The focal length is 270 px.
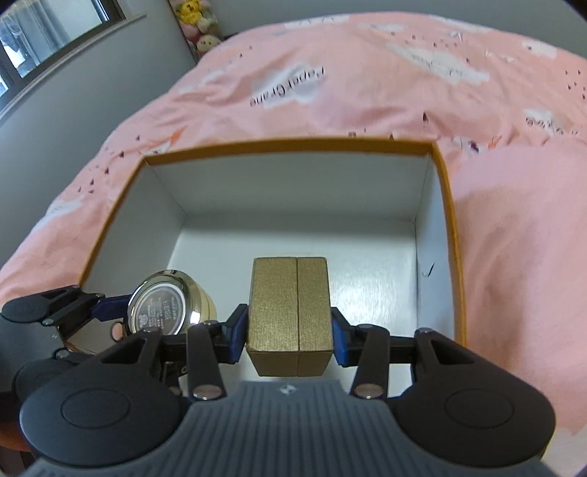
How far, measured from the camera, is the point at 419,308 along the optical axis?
0.760ft

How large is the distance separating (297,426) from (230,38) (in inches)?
51.69

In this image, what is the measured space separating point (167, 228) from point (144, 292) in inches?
5.90

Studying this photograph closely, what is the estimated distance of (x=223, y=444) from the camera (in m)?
0.039

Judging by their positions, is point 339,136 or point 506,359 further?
point 339,136

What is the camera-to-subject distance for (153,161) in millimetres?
268

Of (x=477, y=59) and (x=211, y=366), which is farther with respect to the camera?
(x=477, y=59)

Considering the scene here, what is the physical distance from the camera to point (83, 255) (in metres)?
0.303

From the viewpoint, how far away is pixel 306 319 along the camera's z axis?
127 millimetres

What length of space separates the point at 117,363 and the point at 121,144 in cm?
59.7

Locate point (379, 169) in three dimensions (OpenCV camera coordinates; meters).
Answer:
(0.081, -0.069, 0.228)

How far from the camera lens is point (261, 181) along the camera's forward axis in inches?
10.79

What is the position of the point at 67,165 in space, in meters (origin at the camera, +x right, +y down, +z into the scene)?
(-1.133, -0.419, 1.030)

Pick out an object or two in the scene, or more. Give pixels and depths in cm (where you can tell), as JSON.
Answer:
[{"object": "jar", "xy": [165, 304], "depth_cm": 18.5}, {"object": "small gold carton", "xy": [289, 312], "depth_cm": 12.9}, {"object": "window", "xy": [48, 33]}]

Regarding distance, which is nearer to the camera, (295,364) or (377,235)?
(295,364)

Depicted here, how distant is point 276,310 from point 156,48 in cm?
201.2

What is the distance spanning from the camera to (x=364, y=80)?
38.7cm

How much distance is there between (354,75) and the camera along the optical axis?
395 millimetres
